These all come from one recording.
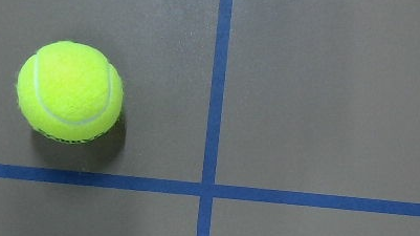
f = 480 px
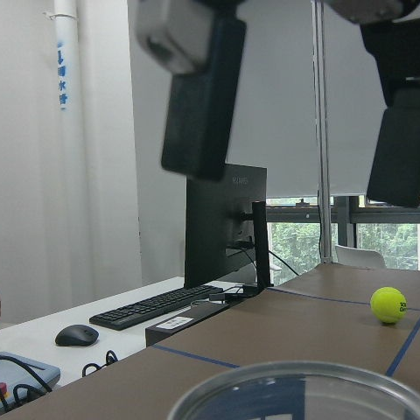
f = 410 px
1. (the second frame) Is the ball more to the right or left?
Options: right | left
right
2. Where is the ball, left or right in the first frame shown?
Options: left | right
left
